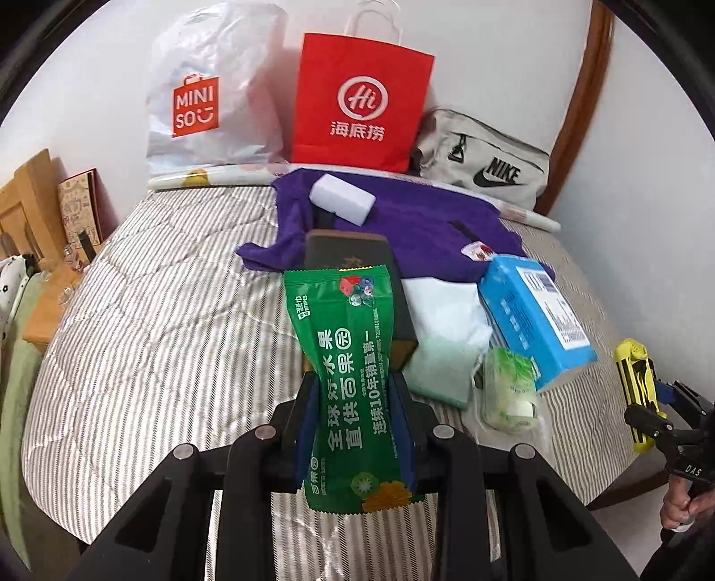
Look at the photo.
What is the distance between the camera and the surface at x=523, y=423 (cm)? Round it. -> It's roughly 19 centimetres from the lens.
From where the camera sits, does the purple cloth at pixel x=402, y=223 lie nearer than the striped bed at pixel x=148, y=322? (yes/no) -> No
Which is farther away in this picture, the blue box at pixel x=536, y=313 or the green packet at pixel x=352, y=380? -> The blue box is further.
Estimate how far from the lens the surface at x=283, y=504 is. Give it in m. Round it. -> Estimated at 0.15 metres.
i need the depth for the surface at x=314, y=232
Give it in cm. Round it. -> 24 centimetres, roughly.
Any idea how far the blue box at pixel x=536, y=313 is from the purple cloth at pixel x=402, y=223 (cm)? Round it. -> Close to 23 centimetres.
